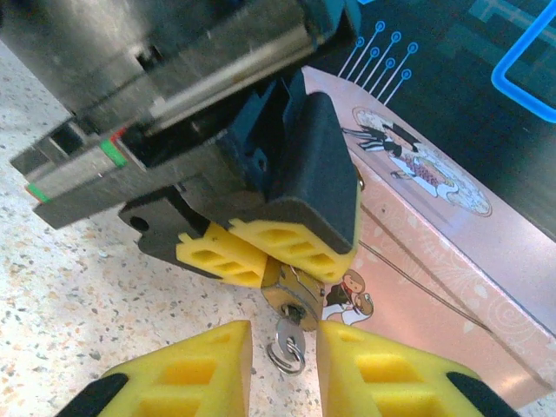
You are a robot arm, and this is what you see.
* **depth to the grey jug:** No grey jug visible.
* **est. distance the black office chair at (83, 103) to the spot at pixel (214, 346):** No black office chair in view.
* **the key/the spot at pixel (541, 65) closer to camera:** The key.
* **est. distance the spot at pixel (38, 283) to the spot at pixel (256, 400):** 4.4 in.
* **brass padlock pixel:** (300, 291)
